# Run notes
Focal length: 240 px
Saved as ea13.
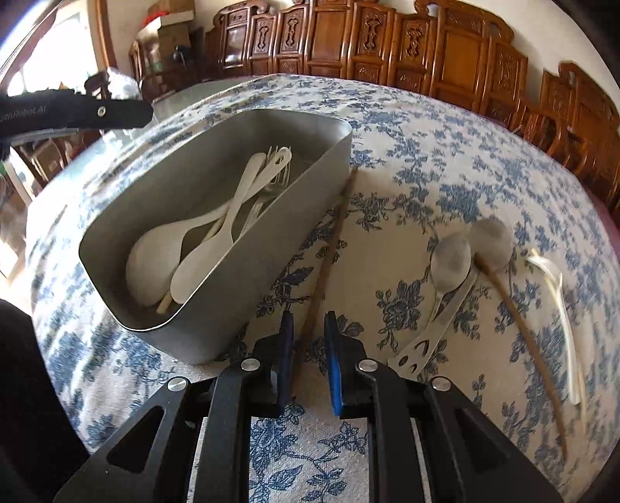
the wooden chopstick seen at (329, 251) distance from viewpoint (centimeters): 16.1
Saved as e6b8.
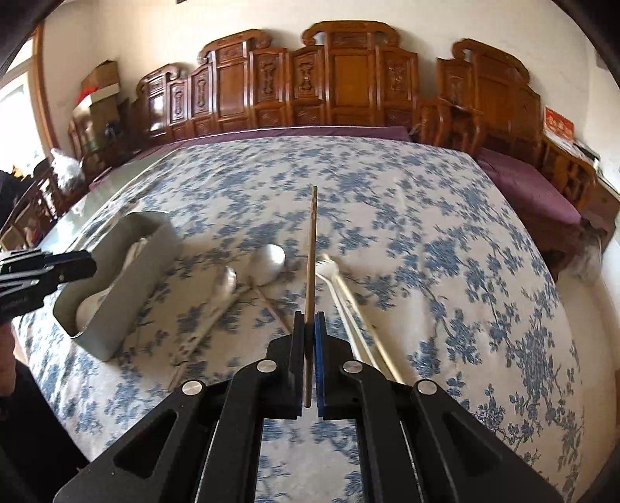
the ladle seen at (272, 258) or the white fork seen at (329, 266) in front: white fork
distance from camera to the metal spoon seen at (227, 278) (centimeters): 25.9
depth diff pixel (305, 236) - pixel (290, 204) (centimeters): -5.9
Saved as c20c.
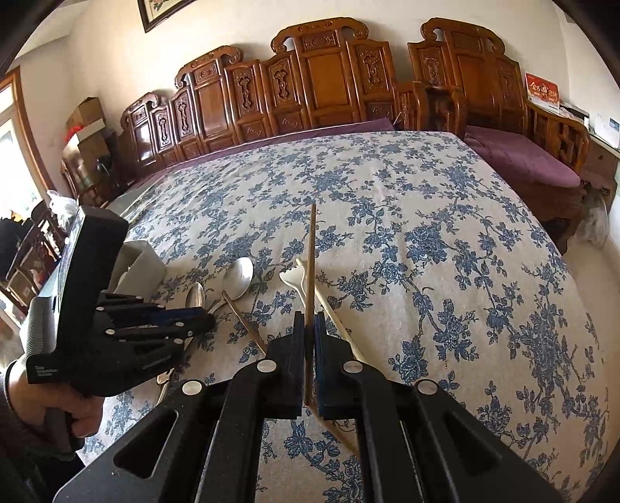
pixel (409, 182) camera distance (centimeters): 33.7
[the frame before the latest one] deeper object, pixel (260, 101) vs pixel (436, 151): pixel (260, 101)
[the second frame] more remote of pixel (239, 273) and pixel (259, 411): pixel (239, 273)
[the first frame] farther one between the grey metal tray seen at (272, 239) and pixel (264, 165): pixel (264, 165)
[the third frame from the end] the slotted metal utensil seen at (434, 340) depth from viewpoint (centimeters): 12.0
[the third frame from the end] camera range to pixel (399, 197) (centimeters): 19.5
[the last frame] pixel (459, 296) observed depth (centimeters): 18.4
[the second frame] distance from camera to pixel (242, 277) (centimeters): 25.8
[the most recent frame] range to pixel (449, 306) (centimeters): 18.1
